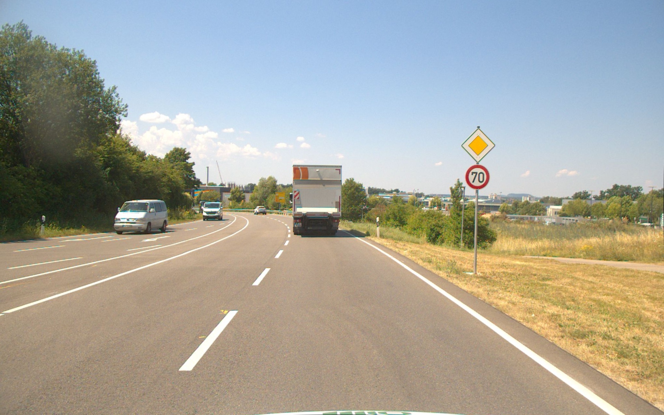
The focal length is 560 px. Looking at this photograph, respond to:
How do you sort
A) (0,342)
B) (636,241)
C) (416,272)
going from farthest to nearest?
1. (636,241)
2. (416,272)
3. (0,342)

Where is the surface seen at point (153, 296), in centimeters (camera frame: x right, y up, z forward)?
(-306, -147, 930)

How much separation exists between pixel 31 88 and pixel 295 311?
31.9 metres

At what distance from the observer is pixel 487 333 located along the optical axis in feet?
21.6

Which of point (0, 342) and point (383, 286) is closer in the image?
point (0, 342)

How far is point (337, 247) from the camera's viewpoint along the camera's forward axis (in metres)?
20.8

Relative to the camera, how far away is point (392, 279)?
37.9ft

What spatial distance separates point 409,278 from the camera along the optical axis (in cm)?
1182

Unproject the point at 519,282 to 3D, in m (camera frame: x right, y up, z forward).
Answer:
(3.80, -1.55, 11.64)

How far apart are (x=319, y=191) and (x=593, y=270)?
1616 cm

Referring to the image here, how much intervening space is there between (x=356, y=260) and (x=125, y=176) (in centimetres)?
3812

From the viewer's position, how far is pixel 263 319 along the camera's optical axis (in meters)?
7.45

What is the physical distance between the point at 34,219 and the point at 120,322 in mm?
32442

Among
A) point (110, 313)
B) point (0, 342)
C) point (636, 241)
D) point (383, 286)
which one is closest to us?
point (0, 342)

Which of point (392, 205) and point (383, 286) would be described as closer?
point (383, 286)

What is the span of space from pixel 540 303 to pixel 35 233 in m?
27.2

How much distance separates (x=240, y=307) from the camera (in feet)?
27.4

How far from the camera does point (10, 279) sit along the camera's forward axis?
11.6 meters

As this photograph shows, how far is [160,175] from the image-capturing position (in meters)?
59.2

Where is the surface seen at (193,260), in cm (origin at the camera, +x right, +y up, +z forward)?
(-408, -152, 1578)

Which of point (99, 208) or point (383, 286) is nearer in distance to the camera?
point (383, 286)

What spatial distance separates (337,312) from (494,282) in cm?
459

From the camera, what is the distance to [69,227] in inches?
1335
